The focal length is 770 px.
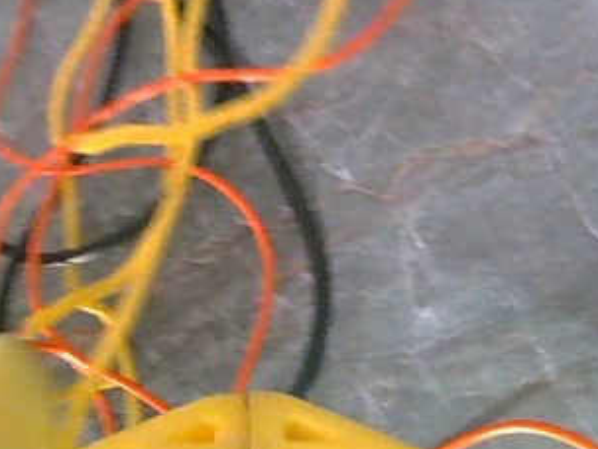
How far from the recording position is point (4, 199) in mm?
197

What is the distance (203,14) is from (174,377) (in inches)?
3.19

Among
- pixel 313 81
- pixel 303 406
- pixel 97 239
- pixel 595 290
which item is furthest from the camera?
pixel 97 239

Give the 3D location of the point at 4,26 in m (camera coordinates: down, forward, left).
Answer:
(-0.052, 0.196, 0.078)

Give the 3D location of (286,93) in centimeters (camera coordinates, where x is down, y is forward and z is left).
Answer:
(-2.8, 16.0, 0.3)

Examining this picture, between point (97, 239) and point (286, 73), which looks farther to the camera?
point (97, 239)

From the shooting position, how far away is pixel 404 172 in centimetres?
15.0

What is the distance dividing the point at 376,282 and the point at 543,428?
0.04 metres

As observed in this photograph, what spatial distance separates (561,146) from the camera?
0.14m

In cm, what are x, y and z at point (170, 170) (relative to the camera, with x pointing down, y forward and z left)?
(-1.2, 17.4, 2.9)

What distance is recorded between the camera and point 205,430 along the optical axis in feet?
0.27

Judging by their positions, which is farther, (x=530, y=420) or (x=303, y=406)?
(x=530, y=420)

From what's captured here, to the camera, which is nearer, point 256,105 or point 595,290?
point 595,290

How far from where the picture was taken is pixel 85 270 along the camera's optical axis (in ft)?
0.61

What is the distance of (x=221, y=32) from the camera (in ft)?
0.54

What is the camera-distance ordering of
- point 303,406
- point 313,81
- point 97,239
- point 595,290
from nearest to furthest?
point 303,406 < point 595,290 < point 313,81 < point 97,239

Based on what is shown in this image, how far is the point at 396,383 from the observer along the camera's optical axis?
0.501ft

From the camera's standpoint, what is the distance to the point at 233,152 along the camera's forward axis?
167 mm

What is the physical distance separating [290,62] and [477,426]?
0.261 ft

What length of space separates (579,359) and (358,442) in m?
0.07

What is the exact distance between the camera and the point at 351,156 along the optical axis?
0.508 ft
